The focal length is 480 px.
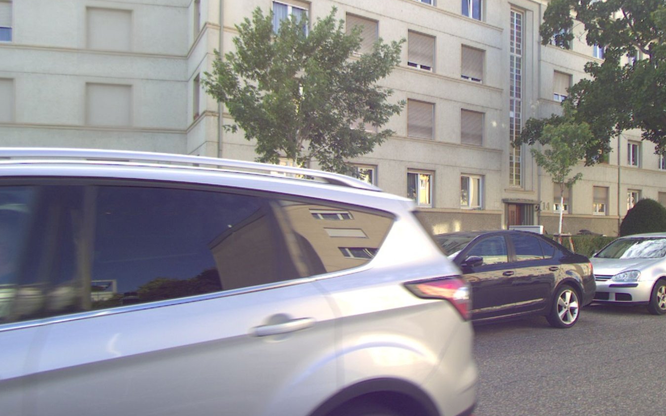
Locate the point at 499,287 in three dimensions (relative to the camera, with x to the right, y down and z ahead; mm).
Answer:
(837, 382, 2367)

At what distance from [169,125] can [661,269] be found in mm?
18488

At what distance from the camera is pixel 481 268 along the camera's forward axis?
2405 mm

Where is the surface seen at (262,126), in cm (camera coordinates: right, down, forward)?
(-147, -165, 1042)

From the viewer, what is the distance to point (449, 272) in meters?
2.28

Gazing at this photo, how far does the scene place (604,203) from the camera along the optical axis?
1120 inches

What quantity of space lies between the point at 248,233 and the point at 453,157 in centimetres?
2187

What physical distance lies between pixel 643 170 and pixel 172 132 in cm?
2859

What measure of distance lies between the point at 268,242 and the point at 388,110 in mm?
8920

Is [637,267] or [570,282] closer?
[570,282]

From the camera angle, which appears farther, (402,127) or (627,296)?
(402,127)

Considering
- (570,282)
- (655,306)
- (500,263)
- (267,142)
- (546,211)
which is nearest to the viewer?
(500,263)

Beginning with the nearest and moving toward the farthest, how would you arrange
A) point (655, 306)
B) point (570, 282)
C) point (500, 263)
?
point (500, 263)
point (570, 282)
point (655, 306)

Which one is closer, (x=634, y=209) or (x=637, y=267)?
(x=637, y=267)

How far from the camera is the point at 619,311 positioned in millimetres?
7974

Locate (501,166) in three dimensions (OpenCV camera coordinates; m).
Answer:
(8.74, -2.07, 24.54)

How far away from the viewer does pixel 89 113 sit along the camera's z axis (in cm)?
2074

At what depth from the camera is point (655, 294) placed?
26.9 feet

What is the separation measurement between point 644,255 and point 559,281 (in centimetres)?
260

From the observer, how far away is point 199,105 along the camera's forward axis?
18144 mm

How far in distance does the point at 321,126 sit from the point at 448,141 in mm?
12214

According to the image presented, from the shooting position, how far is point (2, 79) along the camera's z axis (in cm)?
2068

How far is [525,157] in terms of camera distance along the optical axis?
25491 mm
